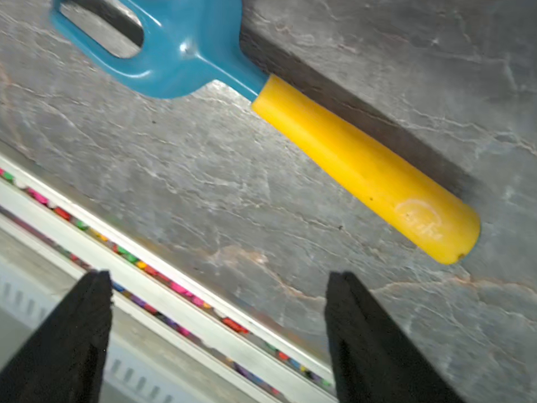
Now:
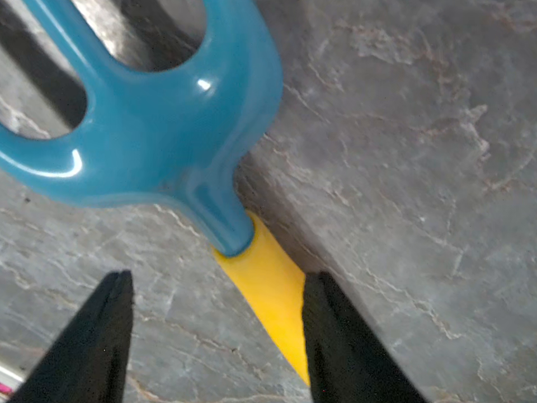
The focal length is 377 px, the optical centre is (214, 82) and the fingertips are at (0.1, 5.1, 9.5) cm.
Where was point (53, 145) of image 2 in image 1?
[135, 58]
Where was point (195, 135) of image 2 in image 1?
[189, 17]
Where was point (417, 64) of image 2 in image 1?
out of view
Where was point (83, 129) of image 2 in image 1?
[144, 43]
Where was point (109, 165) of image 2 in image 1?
[164, 59]
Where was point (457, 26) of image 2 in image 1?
out of view
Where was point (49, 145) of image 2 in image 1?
[133, 59]
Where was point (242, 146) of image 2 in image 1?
[228, 18]
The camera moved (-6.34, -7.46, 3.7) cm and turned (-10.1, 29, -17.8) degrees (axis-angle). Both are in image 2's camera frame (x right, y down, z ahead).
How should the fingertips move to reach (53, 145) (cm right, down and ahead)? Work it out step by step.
In image 1: (135, 58)
Lens distortion: small
Without the rotation = (135, 58) rotated by (10.1, -29, 17.8) degrees = (-88, -95)
Parallax in y = -95 − 145 = -240 px
Pixels from centre = -95 − 82 = -177 px
Depth = (focal length × move down − pixels from centre × move ahead) / parallax = (377 × (-7.46) − (-177) × 3.7) / (-240) = (-2812.42 − (-654.9)) / (-240) = -2157.52 / (-240) = 9.0 cm
Right of the camera = (x − centre x) × depth / focal length = (53 − 214) × 9.0 / 377 = -3.8 cm
Down from the camera = (y − centre y) × depth / focal length = (145 − 82) × 9.0 / 377 = 1.5 cm
From the fingertips = (right, down, depth) − fingertips = (-3.8, 1.5, 9.0) − (0.1, 5.1, 9.5) = (-3.9, -3.6, -0.5) cm
Between the fingers? no
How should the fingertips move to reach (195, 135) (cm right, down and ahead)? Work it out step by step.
In image 1: (189, 17)
Lens distortion: small
Without the rotation = (189, 17) rotated by (10.1, -29, 17.8) degrees = (7, -113)
Parallax in y = -113 − 135 = -248 px
Pixels from centre = -113 − 82 = -195 px
Depth = (focal length × move down − pixels from centre × move ahead) / parallax = (377 × (-7.46) − (-195) × 3.7) / (-248) = (-2812.42 − (-721.5)) / (-248) = -2090.92 / (-248) = 8.4 cm
Right of the camera = (x − centre x) × depth / focal length = (195 − 214) × 8.4 / 377 = -0.4 cm
Down from the camera = (y − centre y) × depth / focal length = (135 − 82) × 8.4 / 377 = 1.2 cm
From the fingertips = (right, down, depth) − fingertips = (-0.4, 1.2, 8.4) − (0.1, 5.1, 9.5) = (-0.5, -3.9, -1.1) cm
Between the fingers? no
